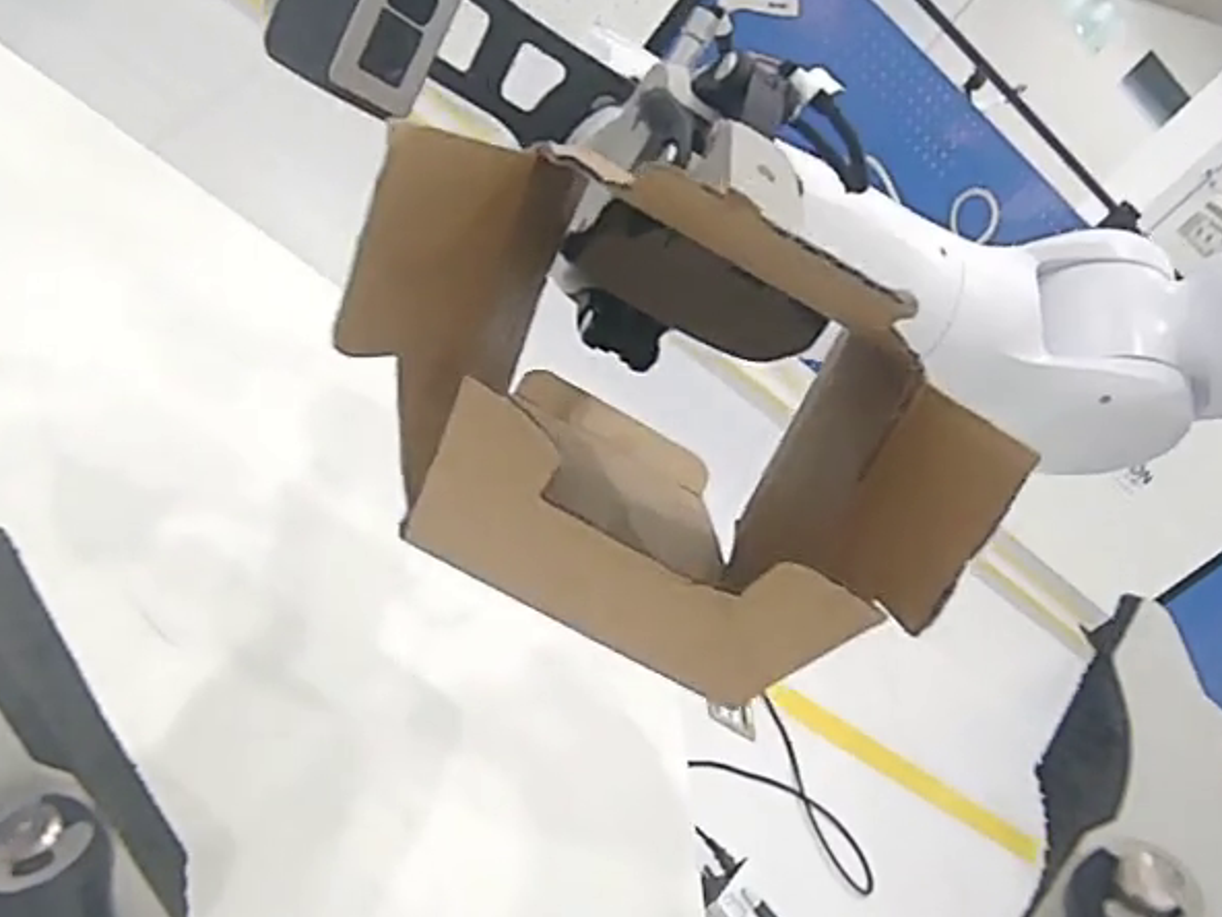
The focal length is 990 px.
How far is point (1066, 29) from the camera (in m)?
5.209
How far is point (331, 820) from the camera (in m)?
0.379
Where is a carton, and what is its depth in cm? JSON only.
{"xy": [541, 492], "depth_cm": 19.5}
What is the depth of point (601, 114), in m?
0.316
